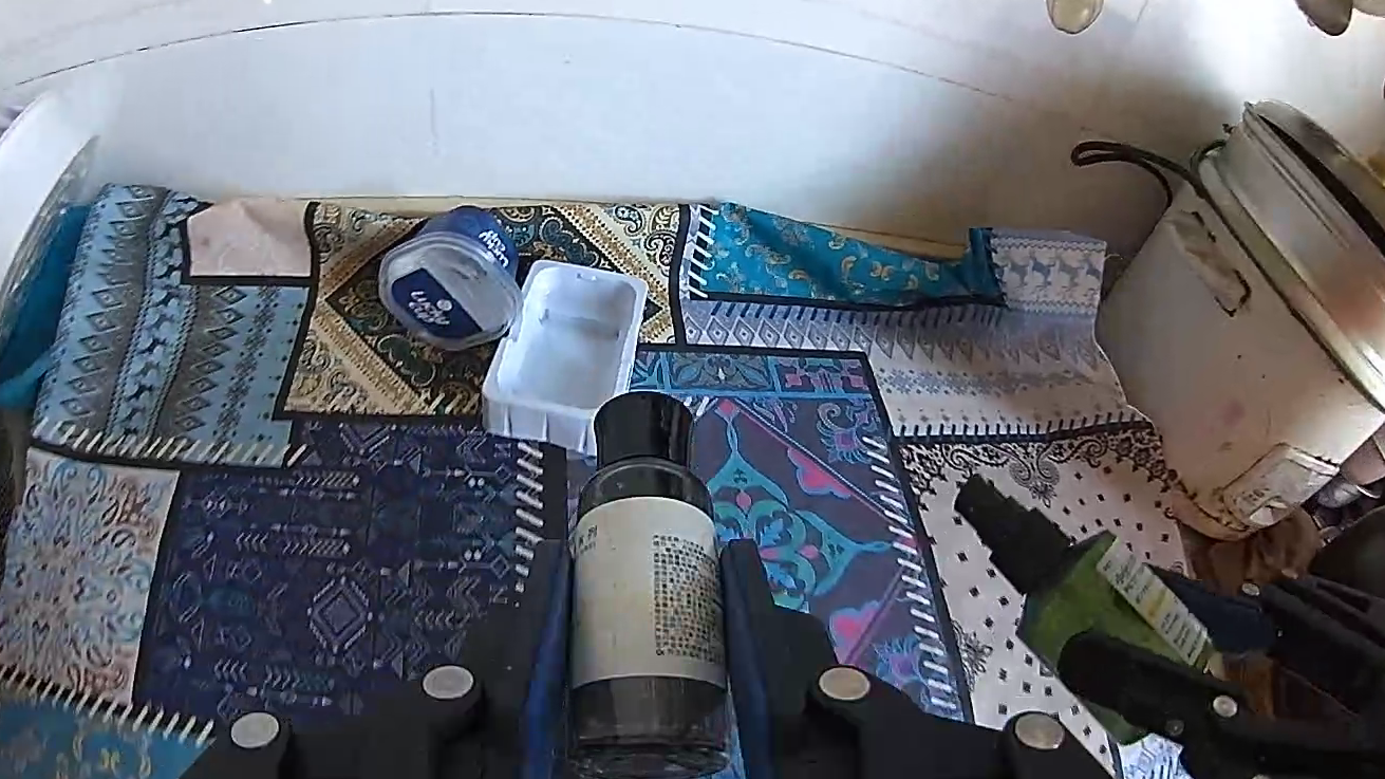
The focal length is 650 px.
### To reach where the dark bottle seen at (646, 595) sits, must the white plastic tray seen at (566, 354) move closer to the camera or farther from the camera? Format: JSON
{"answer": "closer"}

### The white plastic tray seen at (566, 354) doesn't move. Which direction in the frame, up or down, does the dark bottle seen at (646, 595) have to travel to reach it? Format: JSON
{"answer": "up"}

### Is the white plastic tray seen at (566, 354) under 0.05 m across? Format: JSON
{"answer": false}

